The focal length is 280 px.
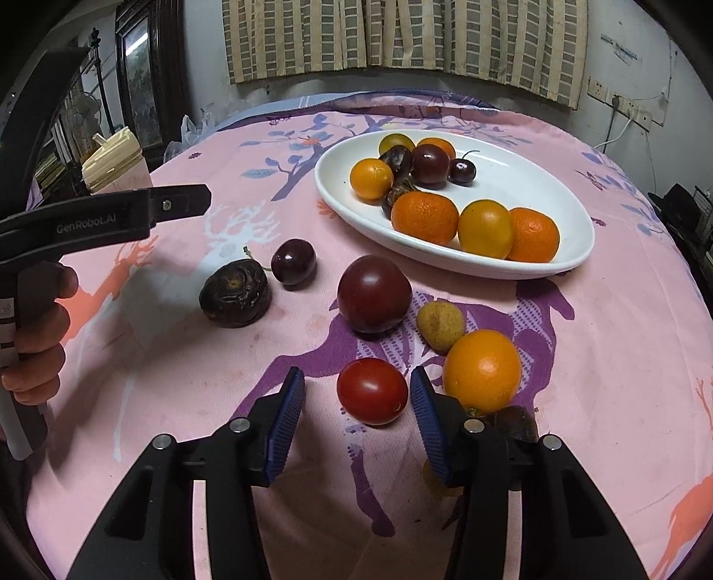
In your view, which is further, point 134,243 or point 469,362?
point 134,243

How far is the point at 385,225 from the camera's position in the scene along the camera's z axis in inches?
7.69

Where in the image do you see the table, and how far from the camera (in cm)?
(178, 357), 14.0 cm

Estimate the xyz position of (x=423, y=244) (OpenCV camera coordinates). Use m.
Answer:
(0.034, -0.031, 0.137)

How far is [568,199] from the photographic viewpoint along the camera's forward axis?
201mm

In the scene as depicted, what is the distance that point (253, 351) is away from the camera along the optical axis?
0.143 m

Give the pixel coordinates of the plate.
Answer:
(575, 250)

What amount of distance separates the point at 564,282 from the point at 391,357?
0.481 ft

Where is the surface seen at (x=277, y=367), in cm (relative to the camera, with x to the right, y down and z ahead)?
(-4.2, 3.3, 13.7)

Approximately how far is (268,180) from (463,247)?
0.227 meters

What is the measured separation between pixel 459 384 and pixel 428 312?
0.138 ft

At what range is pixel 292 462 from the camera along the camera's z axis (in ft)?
0.347

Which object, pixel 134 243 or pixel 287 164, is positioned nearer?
pixel 134 243

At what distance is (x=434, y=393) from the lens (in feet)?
0.311

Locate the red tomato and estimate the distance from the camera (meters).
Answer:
(372, 391), 0.105 meters

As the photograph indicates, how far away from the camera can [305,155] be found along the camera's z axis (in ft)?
1.038

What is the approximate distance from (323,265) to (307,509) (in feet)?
0.472

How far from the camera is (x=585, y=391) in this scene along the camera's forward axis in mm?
113

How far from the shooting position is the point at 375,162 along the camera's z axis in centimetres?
19.7

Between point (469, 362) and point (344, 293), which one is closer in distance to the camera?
point (469, 362)
